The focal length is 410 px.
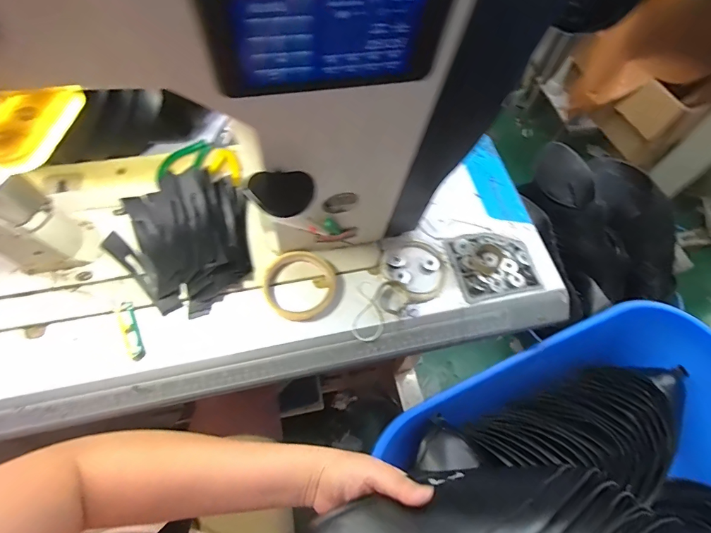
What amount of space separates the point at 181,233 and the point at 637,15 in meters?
1.43

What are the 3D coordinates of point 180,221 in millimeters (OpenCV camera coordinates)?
(-226, -59, 526)

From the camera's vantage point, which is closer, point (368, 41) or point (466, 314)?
point (368, 41)

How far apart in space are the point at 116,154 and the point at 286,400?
76.2 centimetres

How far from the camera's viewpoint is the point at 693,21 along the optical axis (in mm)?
1166

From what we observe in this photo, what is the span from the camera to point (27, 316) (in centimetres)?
49.7

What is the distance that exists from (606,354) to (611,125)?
113.6cm

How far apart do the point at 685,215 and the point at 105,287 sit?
1855 millimetres

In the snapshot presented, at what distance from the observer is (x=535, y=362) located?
24.28 inches

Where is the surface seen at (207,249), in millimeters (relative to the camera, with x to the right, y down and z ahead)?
(-183, -20, 504)

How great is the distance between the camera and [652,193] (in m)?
1.24

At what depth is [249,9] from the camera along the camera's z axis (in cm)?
22.3

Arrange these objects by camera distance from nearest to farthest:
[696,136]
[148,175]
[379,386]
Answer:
[148,175] < [379,386] < [696,136]

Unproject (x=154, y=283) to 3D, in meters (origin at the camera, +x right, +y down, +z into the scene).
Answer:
(-0.254, 0.022, 0.517)

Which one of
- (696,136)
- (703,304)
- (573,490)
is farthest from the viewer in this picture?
(703,304)

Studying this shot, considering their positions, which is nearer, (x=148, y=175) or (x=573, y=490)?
(x=573, y=490)

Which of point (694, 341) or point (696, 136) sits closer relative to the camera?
point (694, 341)

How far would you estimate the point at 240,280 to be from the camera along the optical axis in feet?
1.74

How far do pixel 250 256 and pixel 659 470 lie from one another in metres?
0.68

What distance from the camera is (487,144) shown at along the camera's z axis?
0.69 meters

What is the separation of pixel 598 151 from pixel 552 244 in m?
0.96

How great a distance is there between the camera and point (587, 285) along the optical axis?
121.0 centimetres

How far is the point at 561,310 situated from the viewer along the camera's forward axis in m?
0.55
